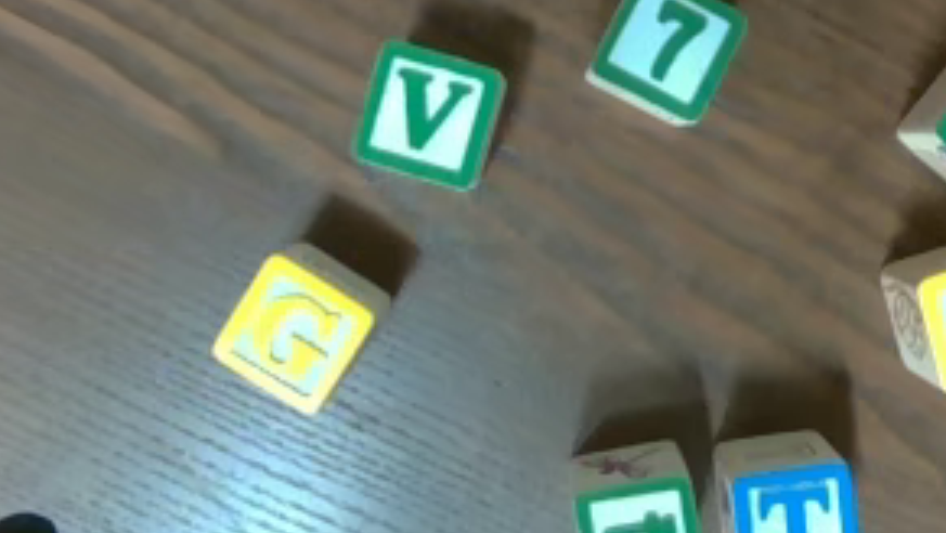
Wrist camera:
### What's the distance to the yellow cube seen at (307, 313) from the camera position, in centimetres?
25.6 centimetres

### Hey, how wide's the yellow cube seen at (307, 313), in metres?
0.030 metres

